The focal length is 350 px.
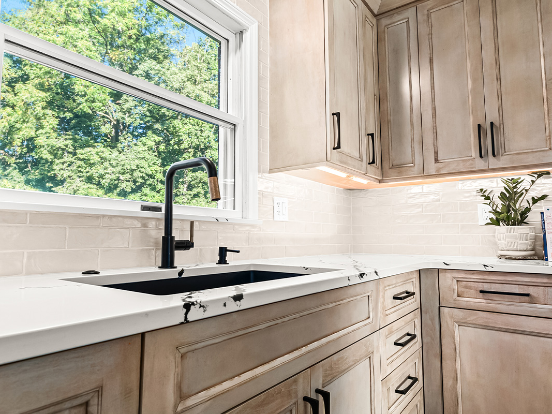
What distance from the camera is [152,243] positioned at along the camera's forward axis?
134cm

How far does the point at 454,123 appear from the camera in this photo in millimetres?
2131

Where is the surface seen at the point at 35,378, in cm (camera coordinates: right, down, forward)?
(-30, 21, 44)

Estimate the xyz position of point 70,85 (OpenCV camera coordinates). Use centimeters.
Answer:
(-70, -41, 120)

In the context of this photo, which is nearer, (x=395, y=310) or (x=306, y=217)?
(x=395, y=310)

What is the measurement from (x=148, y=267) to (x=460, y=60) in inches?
82.1

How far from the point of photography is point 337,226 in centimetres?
254

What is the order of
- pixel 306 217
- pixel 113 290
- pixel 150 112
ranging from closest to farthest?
1. pixel 113 290
2. pixel 150 112
3. pixel 306 217

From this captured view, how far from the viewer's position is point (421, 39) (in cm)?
227

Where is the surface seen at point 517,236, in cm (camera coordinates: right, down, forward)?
(131, 16, 195)

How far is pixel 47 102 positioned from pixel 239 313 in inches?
37.7

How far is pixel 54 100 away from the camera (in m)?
1.15

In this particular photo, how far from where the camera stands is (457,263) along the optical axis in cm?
175

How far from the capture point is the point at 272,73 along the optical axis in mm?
2018

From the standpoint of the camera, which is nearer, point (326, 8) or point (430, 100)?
point (326, 8)

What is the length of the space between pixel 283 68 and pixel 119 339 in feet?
5.78

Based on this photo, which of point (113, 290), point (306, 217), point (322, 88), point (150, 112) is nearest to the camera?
point (113, 290)

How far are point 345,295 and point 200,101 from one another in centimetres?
115

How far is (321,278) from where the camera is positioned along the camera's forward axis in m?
0.99

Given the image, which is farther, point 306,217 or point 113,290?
point 306,217

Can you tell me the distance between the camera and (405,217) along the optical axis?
8.28 ft

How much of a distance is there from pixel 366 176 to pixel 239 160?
0.82 meters

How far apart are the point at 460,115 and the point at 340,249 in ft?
3.75
